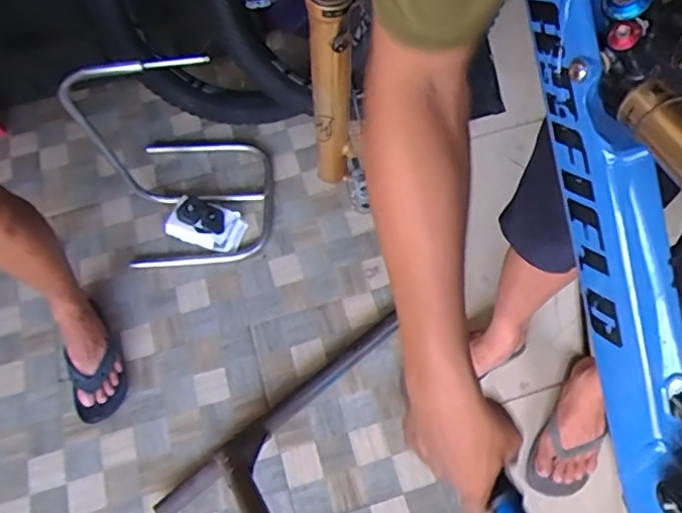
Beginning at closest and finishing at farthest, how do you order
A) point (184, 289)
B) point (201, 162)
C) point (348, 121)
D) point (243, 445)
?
point (348, 121) < point (243, 445) < point (184, 289) < point (201, 162)

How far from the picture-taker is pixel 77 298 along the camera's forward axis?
1081 mm

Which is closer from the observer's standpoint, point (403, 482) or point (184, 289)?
point (403, 482)

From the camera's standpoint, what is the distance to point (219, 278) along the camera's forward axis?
1259mm

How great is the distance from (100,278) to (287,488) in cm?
61.3

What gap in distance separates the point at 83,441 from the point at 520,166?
3.695 feet

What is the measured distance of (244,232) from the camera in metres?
1.306

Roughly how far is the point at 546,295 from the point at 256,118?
767 millimetres

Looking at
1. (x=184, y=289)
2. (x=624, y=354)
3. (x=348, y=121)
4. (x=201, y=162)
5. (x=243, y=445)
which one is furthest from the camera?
(x=201, y=162)

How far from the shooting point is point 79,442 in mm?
1120

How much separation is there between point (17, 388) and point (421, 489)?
2.697ft

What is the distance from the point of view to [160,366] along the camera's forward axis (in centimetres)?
119.0

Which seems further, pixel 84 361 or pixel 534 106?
pixel 534 106

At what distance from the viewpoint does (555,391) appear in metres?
1.127

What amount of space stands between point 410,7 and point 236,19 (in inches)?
36.69

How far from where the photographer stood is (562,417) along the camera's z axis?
1.056 metres

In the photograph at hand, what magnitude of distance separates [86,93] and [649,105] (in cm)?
144.5

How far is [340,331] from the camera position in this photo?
3.976ft

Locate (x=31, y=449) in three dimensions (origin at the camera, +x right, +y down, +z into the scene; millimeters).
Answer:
(-588, 367, 1115)

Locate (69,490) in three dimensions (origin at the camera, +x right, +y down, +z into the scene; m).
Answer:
(-0.504, 0.433, 1.087)

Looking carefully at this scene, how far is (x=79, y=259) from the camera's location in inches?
51.40

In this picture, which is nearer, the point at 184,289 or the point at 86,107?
the point at 184,289

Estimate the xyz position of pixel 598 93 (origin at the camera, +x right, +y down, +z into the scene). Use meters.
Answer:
(0.149, -0.094, 0.339)
